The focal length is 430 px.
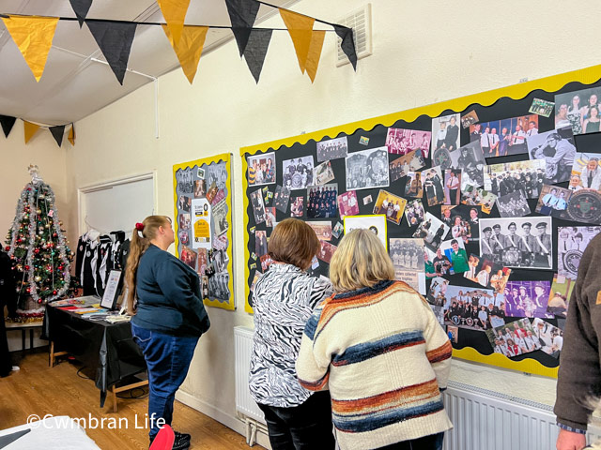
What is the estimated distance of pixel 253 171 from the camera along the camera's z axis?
2846 millimetres

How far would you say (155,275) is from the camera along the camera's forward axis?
99.4 inches

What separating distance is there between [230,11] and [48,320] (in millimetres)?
4049

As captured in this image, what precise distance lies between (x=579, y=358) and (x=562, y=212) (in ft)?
1.94

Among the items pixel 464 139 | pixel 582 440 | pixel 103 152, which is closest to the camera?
pixel 582 440

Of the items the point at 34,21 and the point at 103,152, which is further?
the point at 103,152

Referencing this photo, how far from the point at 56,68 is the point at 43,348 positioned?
11.4ft

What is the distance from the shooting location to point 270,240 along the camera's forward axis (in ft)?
5.74

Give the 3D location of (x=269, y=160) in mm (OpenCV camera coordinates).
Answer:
(-200, -409, 2732)

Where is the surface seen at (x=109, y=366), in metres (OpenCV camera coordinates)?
(-1.50, 1.11, 3.37)

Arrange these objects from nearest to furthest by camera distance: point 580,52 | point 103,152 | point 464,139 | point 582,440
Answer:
point 582,440 → point 580,52 → point 464,139 → point 103,152

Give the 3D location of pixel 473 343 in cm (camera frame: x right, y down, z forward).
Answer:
(73, 50, 180)

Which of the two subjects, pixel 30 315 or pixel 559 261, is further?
pixel 30 315

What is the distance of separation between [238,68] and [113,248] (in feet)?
8.10

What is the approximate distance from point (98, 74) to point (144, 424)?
9.80ft

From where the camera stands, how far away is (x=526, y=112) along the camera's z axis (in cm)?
164

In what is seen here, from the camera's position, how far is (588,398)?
1.17 meters

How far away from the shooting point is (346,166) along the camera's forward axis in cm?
226

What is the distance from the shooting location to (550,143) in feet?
5.21

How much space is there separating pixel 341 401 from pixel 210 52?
8.96 ft

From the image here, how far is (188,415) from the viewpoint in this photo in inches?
132

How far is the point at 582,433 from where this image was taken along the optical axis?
1183 mm

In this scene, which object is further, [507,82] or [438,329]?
[507,82]
